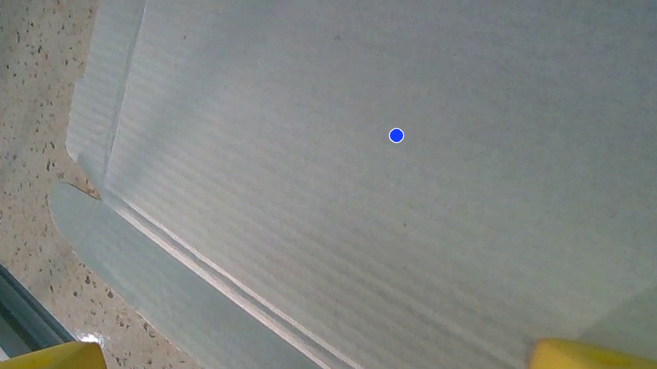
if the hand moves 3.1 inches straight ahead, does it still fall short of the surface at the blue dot no
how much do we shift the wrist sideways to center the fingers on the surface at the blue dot right 0.8 inches
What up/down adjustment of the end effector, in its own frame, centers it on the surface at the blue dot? up 1.6 inches
